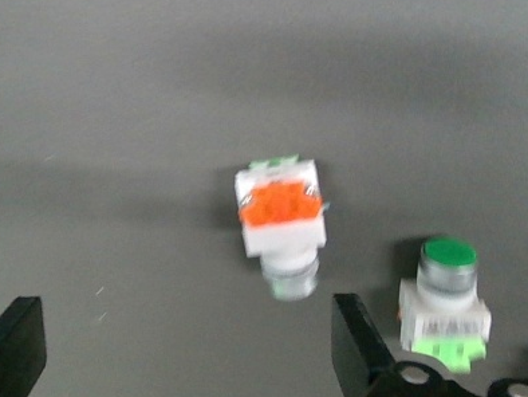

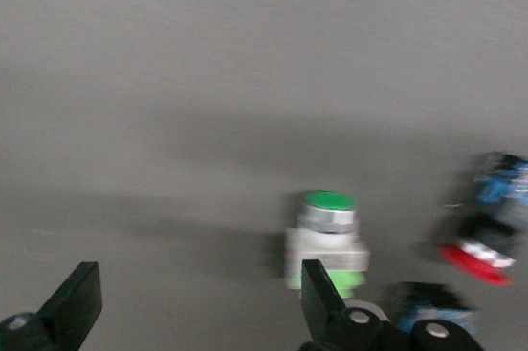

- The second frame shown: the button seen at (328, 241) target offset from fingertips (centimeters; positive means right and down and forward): 7.2, -0.1, 6.0
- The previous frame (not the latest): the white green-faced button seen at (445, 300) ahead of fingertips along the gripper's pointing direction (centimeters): 8.5
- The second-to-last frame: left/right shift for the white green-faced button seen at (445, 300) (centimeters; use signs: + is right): 11.8
